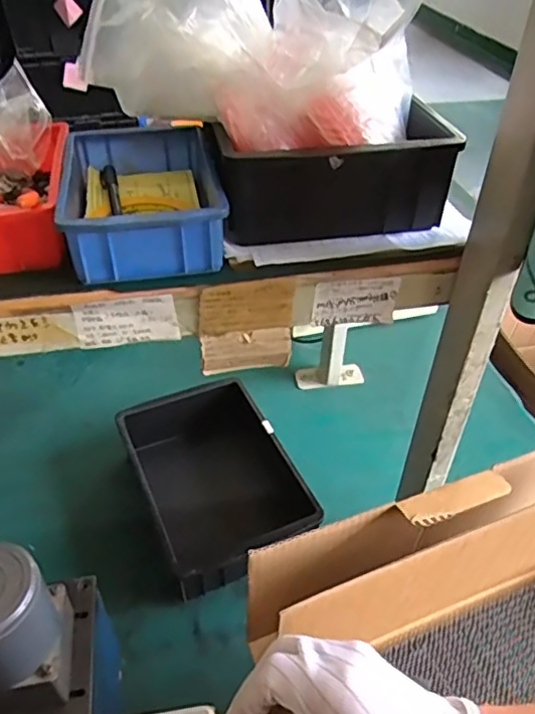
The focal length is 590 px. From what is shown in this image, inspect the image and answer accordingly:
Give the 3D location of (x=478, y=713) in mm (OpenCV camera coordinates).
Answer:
(120, 202, 335)

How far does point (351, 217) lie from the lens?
0.524 m

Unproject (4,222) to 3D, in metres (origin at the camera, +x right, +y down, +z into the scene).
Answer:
(-0.205, -0.105, 0.460)

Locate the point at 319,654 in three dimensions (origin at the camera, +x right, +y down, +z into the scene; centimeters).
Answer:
(3.0, 17.0, 33.8)

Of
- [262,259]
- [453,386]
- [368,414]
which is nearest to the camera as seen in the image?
[262,259]

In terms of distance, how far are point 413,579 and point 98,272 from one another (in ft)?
1.112

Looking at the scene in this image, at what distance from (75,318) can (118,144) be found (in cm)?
20.7

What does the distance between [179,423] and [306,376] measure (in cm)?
27.4

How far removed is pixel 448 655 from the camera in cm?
50.6

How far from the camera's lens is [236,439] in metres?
0.901

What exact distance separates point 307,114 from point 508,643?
47.9 centimetres

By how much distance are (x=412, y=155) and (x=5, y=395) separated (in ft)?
2.837

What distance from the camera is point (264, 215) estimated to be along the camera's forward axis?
20.95 inches

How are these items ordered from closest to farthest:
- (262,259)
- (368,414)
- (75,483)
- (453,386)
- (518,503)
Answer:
(518,503), (262,259), (453,386), (75,483), (368,414)

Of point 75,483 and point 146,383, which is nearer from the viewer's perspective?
point 75,483

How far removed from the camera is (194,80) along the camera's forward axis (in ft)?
1.553

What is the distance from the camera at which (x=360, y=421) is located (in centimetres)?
98.5

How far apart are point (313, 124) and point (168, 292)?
17.9 cm

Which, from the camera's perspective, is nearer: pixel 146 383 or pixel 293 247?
pixel 293 247

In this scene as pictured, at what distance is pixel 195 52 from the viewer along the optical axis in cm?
45.0

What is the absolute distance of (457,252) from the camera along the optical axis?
526 mm

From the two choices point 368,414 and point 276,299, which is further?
point 368,414

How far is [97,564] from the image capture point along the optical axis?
78.3 cm
